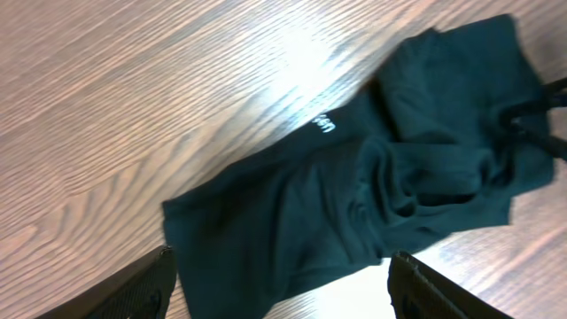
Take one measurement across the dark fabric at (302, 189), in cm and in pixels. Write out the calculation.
True span ≈ 40.6 cm
Endpoints: (167, 241), (542, 98)
Apparent span = √((542 − 167)² + (241 − 98)²) = 401 px
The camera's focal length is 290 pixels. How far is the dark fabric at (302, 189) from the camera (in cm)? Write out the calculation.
Depth = focal length × true span / apparent span = 290 × 40.6 / 401 = 29.4 cm
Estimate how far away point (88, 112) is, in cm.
28.7
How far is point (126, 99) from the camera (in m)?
0.287
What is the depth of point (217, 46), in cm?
28.5
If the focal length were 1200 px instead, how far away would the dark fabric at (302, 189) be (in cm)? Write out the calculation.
Depth = focal length × true span / apparent span = 1200 × 40.6 / 401 = 121.5 cm
